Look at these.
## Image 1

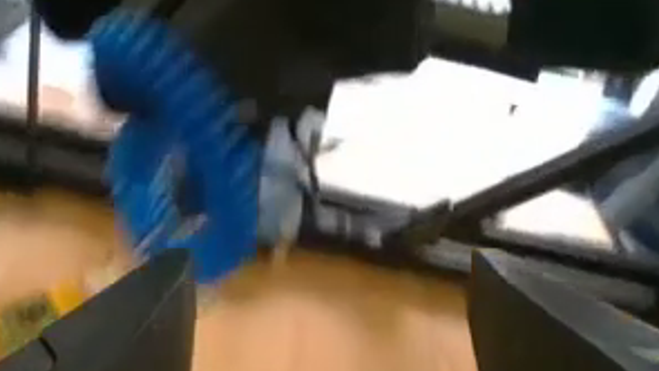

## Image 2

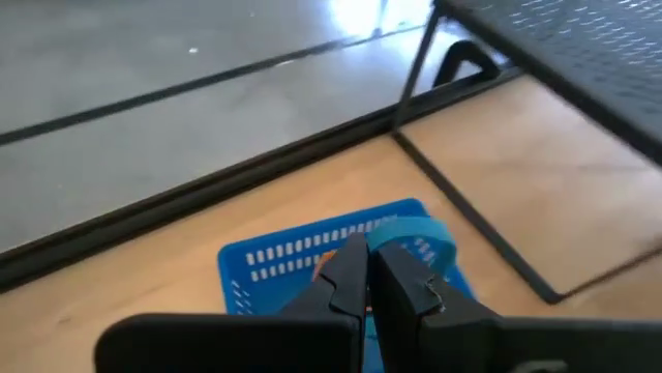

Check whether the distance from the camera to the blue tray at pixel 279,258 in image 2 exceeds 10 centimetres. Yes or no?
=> Yes.
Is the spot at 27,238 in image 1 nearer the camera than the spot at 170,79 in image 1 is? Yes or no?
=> No.
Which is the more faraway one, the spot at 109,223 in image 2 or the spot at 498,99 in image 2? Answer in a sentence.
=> When the spot at 109,223 in image 2 and the spot at 498,99 in image 2 are compared by camera distance, the farther is the spot at 498,99 in image 2.
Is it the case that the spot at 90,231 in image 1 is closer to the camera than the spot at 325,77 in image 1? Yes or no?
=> No.
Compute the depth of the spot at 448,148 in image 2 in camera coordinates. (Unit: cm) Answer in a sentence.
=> The camera sees the spot at 448,148 in image 2 at a depth of 37.7 centimetres.
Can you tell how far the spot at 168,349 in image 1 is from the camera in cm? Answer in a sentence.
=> Looking through the camera, the spot at 168,349 in image 1 is about 8.7 centimetres away.
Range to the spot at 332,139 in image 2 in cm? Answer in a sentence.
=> The camera is separated from the spot at 332,139 in image 2 by 34.2 centimetres.
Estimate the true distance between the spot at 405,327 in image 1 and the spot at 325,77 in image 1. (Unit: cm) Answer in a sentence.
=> The actual distance between the spot at 405,327 in image 1 and the spot at 325,77 in image 1 is close to 35.4 centimetres.
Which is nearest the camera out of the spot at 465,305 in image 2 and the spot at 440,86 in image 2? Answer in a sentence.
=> Of the spot at 465,305 in image 2 and the spot at 440,86 in image 2, the shallower in depth is the spot at 465,305 in image 2.
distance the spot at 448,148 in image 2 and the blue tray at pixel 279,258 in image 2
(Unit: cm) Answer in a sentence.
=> The vector from the spot at 448,148 in image 2 to the blue tray at pixel 279,258 in image 2 has a length of 23.4 centimetres.
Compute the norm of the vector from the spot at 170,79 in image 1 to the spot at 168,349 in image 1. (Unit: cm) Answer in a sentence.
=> The Euclidean distance from the spot at 170,79 in image 1 to the spot at 168,349 in image 1 measures 5.2 centimetres.
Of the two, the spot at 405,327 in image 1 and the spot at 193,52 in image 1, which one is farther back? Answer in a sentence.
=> For the spot at 405,327 in image 1 versus the spot at 193,52 in image 1, the deeper object is the spot at 405,327 in image 1.
